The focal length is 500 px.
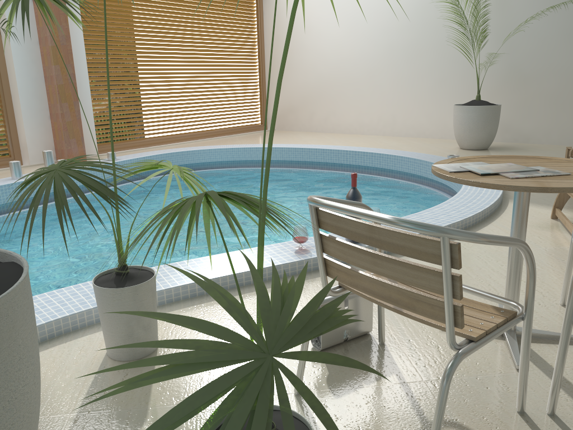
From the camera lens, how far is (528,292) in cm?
150

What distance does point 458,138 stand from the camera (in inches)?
289

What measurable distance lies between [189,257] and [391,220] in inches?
112

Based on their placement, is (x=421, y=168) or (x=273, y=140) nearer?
(x=421, y=168)

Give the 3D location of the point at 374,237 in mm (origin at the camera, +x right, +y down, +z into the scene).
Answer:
(254, 66, 1437)

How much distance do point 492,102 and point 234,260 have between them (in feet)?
21.7

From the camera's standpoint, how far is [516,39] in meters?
7.59

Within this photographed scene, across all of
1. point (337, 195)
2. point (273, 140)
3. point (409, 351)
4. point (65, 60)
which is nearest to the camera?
point (409, 351)

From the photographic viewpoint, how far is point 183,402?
63 centimetres

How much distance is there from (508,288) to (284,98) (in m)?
9.02

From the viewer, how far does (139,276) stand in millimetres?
2009

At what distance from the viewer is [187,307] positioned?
8.11 feet

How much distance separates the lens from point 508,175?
1.79 meters

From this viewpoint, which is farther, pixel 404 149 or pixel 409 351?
pixel 404 149

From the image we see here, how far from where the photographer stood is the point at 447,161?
2139mm

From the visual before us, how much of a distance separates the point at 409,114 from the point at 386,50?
1.22m

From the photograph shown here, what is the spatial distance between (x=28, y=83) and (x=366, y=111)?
571 cm

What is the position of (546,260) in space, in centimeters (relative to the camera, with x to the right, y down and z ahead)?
(155, 27, 295)

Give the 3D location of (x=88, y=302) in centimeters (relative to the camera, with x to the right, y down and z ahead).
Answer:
(-94, 42, 236)

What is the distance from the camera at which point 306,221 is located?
4820 millimetres

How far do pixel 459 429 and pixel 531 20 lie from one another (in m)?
7.53

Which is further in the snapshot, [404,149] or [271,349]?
[404,149]

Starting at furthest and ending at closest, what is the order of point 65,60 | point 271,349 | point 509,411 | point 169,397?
1. point 65,60
2. point 169,397
3. point 509,411
4. point 271,349
